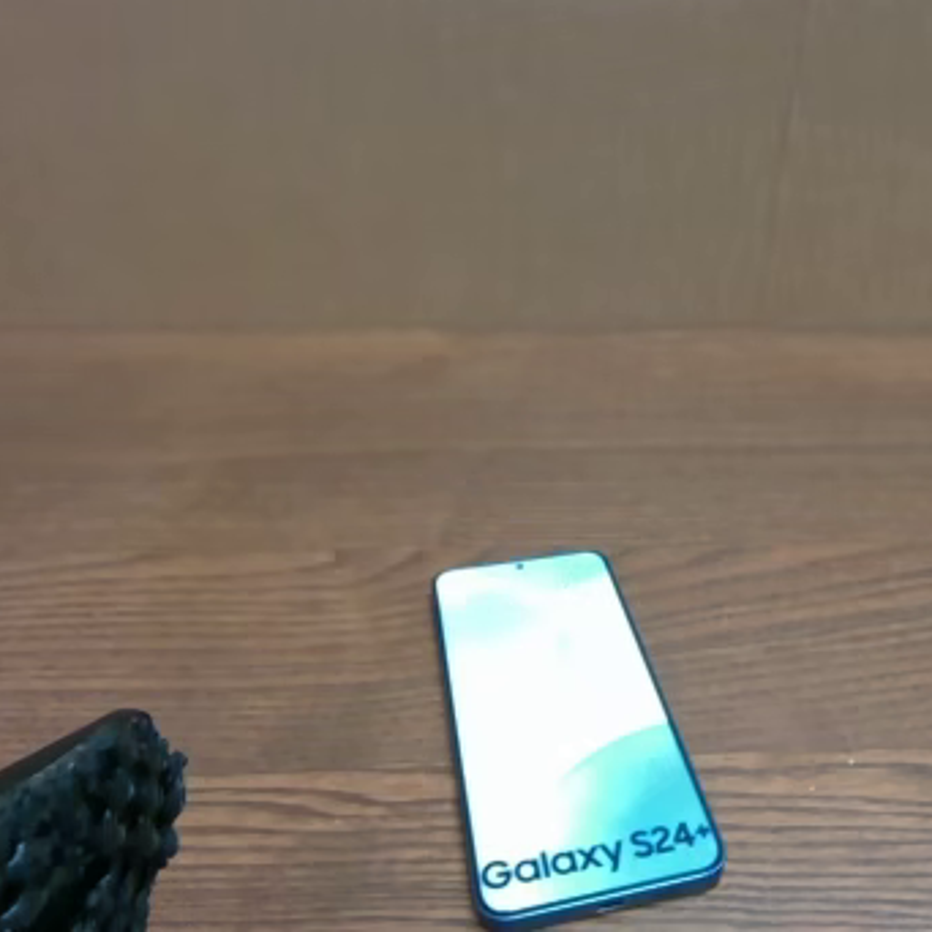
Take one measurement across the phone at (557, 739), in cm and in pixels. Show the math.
Actual size: about 7.5 cm
Endpoints: (456, 753), (675, 723)
Size in the image = sqrt((675 - 456)^2 + (753 - 723)^2) = 221 px
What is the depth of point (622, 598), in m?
0.37
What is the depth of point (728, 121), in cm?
56.8
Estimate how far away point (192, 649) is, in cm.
34.4
